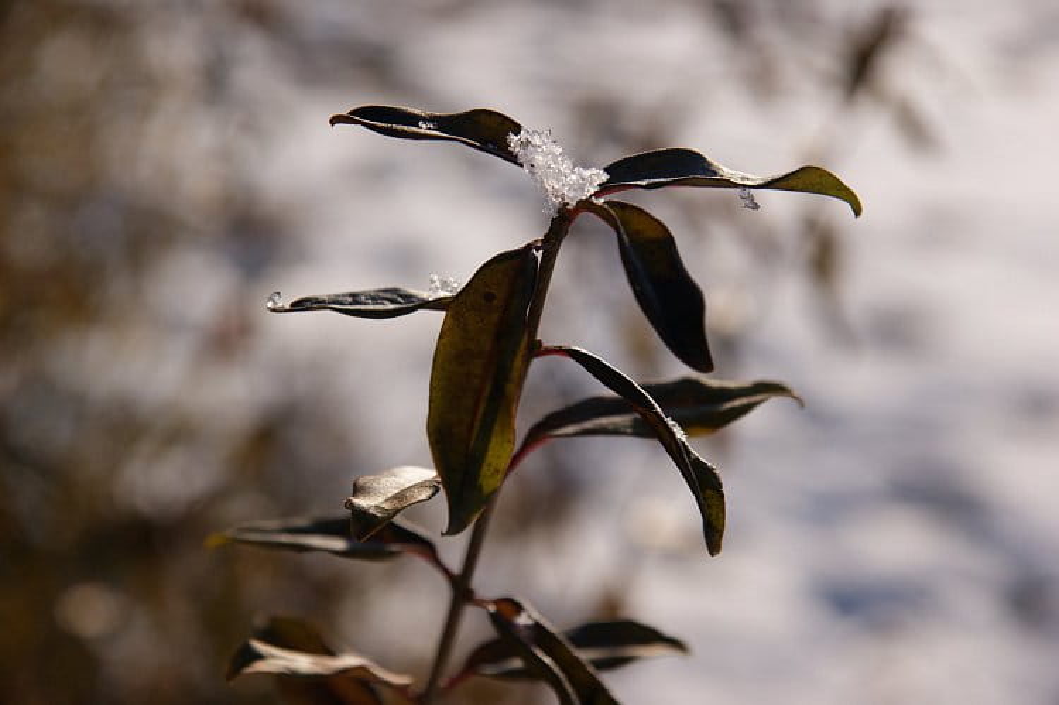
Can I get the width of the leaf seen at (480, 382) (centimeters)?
Maybe 1.2 cm.

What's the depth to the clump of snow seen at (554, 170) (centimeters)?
Looks like 25.8 cm.

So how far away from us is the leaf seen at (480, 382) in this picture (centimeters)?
24.1 cm or so.

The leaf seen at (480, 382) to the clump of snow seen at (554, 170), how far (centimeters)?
Close to 3.6 cm.

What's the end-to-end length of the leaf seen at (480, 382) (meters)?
My estimate is 0.039 m.

